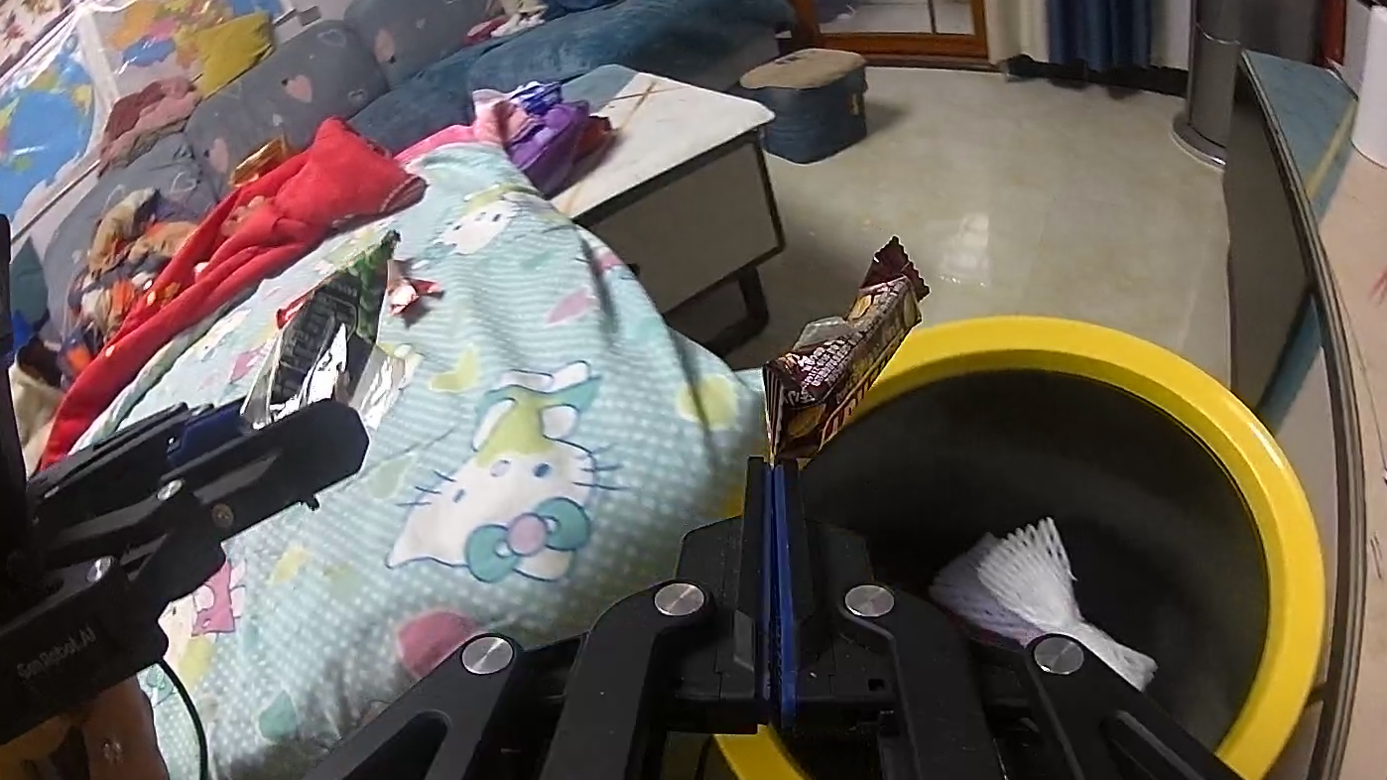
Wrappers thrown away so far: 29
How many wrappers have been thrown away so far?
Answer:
So far, 29 wrappers have been thrown away.
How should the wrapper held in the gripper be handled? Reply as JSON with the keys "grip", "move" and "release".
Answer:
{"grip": "keep a light, steady pinch so the wrapper doesn't slip", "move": "bring it fully over the opening of the yellow-rimmed bin", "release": "open the jaws once it is clear of the rim"}
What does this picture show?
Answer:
A black gripper holds a snack wrapper beside a yellow-rimmed bin in a living room, with a cartoon-cat cover, a sofa and a pale-topped table nearby.
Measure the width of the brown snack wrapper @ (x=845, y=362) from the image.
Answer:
around 2.1 cm
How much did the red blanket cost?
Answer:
I can't tell what the red blanket cost from a photo.
